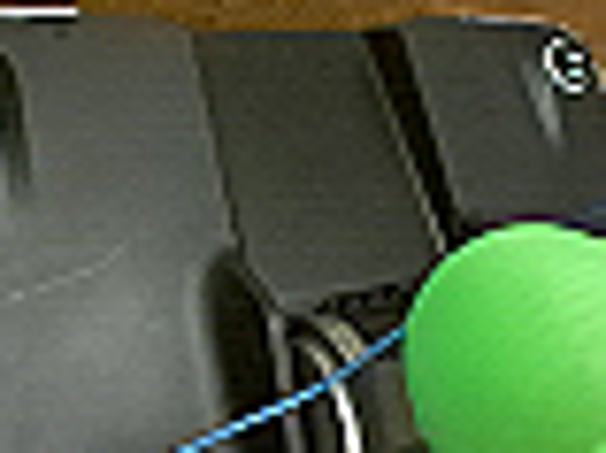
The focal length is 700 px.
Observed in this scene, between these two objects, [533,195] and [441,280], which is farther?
[533,195]

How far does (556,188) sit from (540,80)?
0.106 metres

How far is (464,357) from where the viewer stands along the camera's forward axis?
163 millimetres

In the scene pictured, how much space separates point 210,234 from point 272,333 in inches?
3.54

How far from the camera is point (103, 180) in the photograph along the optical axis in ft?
1.463

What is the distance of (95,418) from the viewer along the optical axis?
410mm

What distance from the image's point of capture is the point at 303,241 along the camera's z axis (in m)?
0.523

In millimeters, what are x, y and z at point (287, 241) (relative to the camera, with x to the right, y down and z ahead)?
(-11, 11, 518)

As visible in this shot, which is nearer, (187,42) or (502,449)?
(502,449)

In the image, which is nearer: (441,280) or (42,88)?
(441,280)

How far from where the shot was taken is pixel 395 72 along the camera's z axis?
1.959 ft

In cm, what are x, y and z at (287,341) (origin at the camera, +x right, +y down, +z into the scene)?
(-0.8, 6.5, 40.2)

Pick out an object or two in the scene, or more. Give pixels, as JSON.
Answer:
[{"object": "thin blue cable", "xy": [249, 418]}]

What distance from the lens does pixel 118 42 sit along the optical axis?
475 millimetres

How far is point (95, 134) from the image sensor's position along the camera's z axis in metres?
0.452

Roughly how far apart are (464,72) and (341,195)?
165 millimetres

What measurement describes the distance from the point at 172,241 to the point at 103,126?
0.088 meters

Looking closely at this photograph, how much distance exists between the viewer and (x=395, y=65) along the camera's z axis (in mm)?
597
